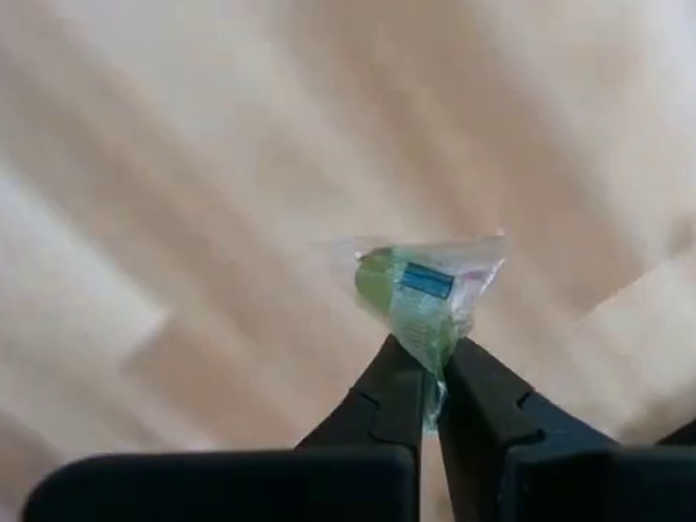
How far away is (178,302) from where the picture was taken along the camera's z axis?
0.200 metres

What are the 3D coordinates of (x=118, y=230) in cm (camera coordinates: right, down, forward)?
(-8.5, -1.1, 18.9)

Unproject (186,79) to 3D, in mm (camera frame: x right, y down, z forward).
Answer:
(-54, -62, 171)

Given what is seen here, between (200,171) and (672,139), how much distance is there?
179 mm

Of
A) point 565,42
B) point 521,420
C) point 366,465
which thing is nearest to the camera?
point 366,465

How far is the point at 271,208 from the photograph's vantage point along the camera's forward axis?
187mm

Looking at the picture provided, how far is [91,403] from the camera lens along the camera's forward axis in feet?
0.709

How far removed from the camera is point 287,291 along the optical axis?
0.199 meters

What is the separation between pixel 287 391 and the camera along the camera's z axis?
0.216m

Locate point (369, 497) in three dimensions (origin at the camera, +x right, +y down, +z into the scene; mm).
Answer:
(2, 17, 35)

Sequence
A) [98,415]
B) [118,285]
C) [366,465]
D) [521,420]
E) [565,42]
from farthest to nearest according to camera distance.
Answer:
1. [98,415]
2. [118,285]
3. [565,42]
4. [521,420]
5. [366,465]

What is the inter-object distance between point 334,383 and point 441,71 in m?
0.134

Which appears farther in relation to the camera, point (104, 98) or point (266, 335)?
point (266, 335)

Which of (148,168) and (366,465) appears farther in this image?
(148,168)

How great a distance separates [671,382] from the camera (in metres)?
0.219

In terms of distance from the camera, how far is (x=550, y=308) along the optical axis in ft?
0.669

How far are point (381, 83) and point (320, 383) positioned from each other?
126mm

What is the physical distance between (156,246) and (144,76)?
2.39 inches

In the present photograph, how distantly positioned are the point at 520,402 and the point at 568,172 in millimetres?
140

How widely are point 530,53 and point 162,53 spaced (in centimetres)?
12.6

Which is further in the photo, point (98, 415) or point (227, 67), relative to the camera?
point (98, 415)

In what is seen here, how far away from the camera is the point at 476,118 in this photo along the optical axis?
176 mm

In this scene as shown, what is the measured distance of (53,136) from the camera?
0.177 m
